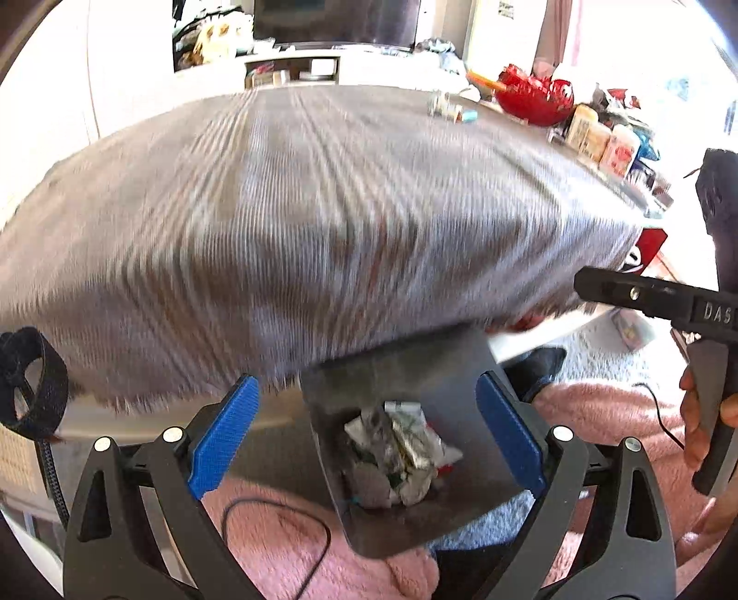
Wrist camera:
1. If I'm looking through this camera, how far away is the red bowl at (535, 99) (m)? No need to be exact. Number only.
0.41
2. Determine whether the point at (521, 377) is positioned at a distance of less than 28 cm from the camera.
no
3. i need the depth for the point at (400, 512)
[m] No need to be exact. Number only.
0.30
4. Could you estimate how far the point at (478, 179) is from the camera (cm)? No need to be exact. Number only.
18
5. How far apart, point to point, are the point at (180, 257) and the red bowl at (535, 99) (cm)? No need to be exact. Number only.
66
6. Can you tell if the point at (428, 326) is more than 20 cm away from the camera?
yes
